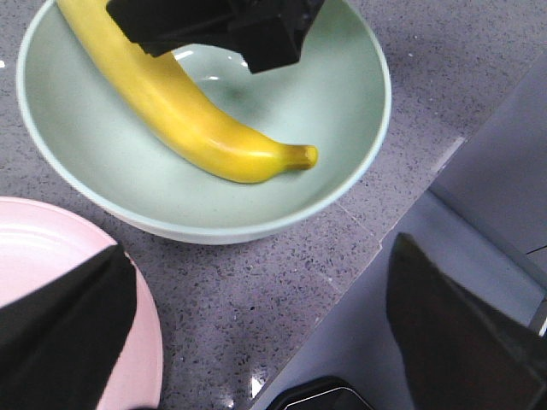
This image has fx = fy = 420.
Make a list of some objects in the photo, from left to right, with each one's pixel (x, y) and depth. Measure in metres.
1. pink plate: [40, 243]; 0.247 m
2. yellow banana: [167, 99]; 0.239 m
3. light green bowl: [336, 100]; 0.274 m

